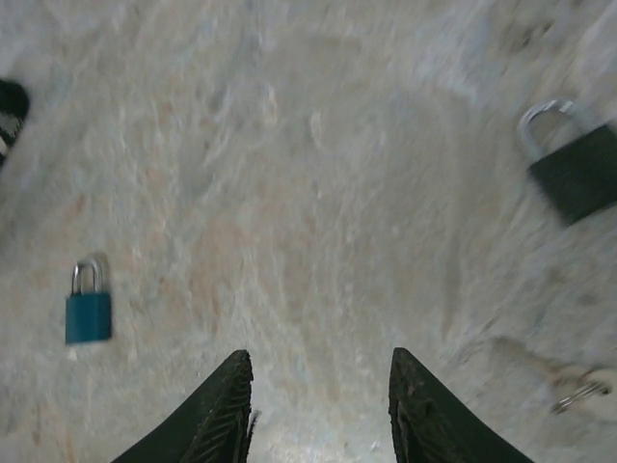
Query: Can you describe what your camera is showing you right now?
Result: I'm looking down at a mottled, stone-like surface in greyish and brownish tones, with a blue-teal padlock on the left and a dark padlock at the upper right. A dark object is cut off at the left edge, and a pale item with a shiny metal part lies at the lower right. My two black gripper fingers reach in from the bottom.
Query: Distance between point [134, 47] and the black padlock near [578, 174] please
Report lengths in metres.
Result: 0.316
Query: Looking at this photo, what's the depth of point [134, 47] (metres)?
Result: 0.299
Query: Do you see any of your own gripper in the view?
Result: Yes, two black fingers.
Query: what is distance of the black padlock near [578, 174] to the camera
Report lengths in metres.
Result: 0.142
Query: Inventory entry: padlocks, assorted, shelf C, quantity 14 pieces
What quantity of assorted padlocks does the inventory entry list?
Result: 14 pieces
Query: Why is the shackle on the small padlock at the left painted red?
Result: It isn't red; that padlock's shackle is bare, silvery metal.
